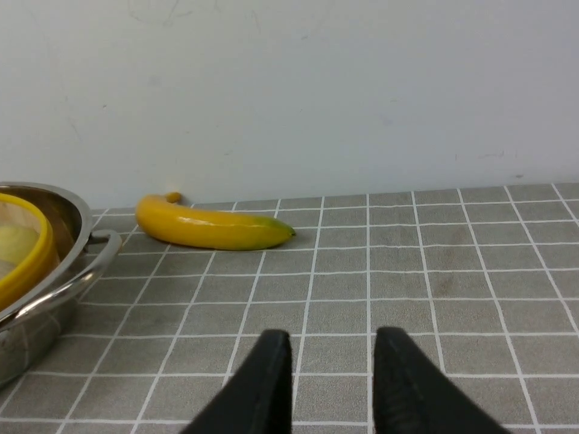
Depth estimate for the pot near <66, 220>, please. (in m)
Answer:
0.418 m or so.
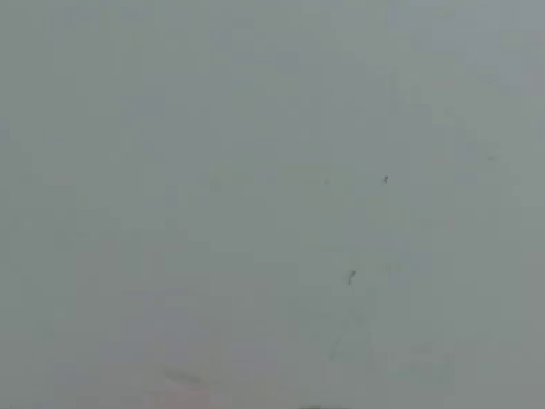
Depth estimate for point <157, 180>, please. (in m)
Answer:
0.535 m or so.
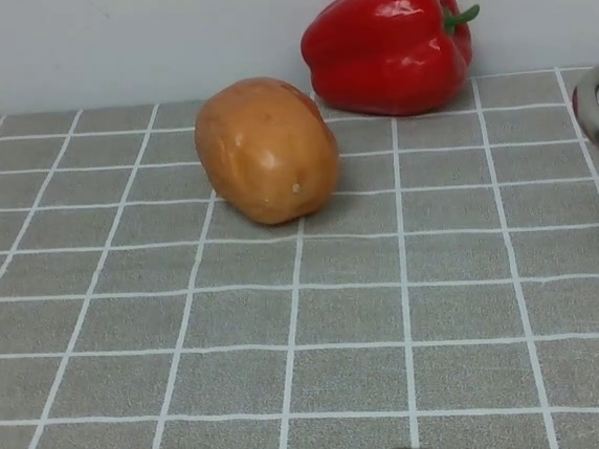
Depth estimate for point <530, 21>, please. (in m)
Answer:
0.540 m or so.
